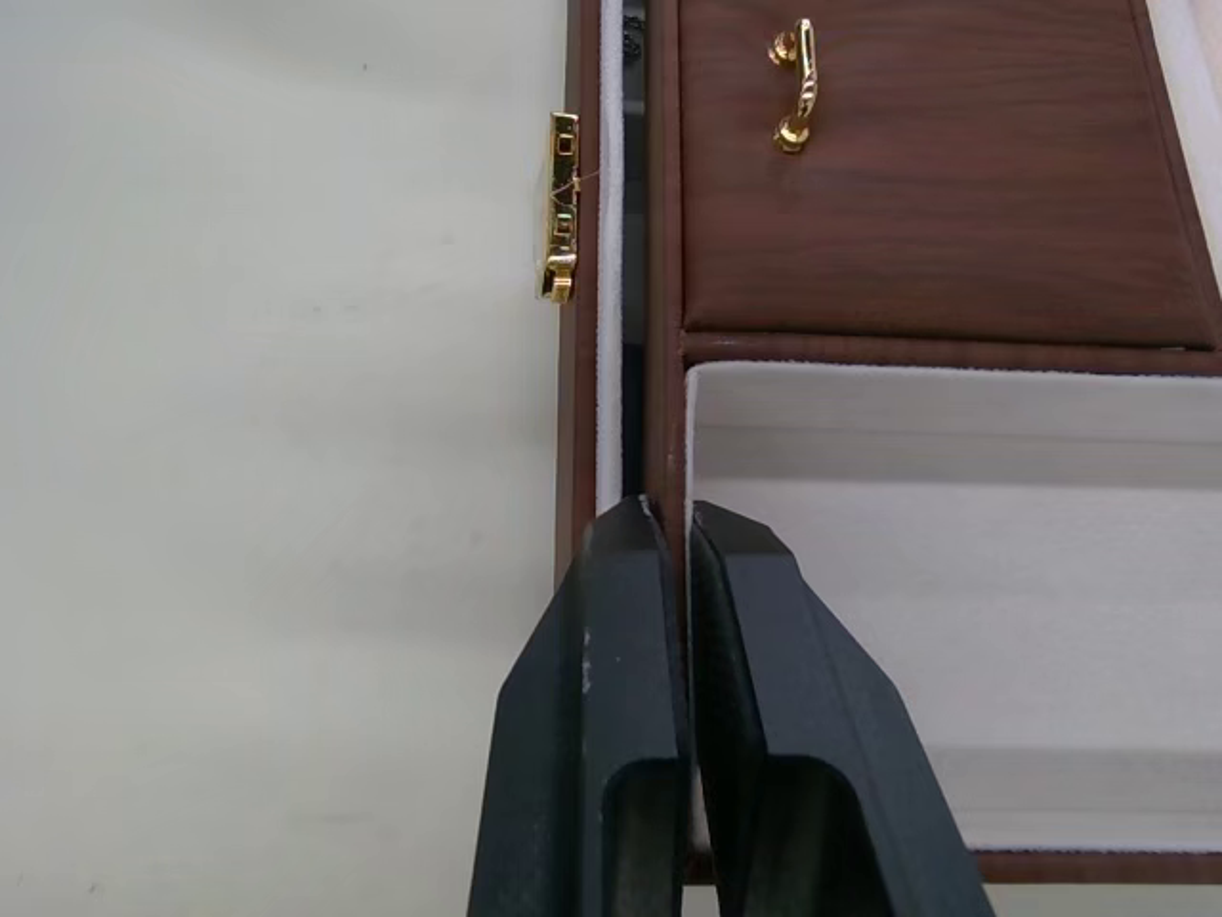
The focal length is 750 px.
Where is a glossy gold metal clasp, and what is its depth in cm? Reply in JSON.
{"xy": [558, 272], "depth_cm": 11.9}
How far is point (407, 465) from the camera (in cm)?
17.1
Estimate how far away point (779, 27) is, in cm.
11.5
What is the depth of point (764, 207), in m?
0.106
